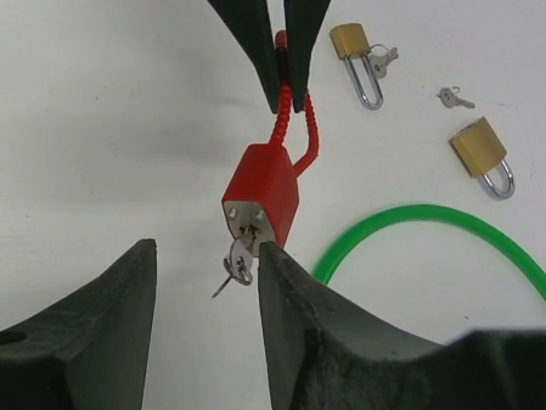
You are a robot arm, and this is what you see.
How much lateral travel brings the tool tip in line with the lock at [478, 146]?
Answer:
9.1 inches to the right.
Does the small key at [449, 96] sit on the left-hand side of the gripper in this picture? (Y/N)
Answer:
N.
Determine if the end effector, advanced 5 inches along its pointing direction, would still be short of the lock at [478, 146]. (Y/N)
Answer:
Y.
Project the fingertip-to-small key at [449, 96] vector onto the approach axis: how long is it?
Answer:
10.4 inches.
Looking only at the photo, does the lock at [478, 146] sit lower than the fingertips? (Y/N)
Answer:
N.
